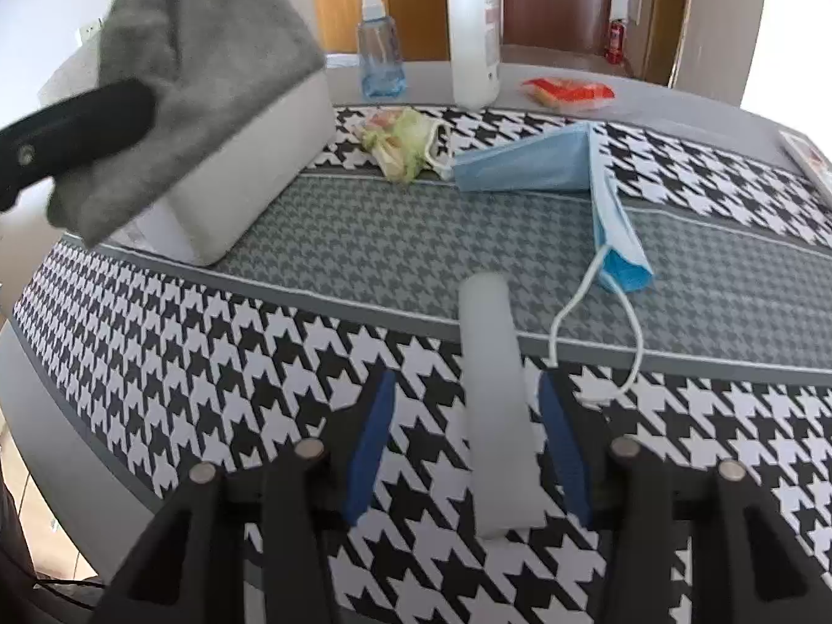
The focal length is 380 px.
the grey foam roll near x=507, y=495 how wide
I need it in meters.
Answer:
Approx. 0.02 m.
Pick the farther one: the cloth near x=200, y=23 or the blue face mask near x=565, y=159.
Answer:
The blue face mask.
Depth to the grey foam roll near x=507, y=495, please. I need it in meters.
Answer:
Approx. 0.11 m.
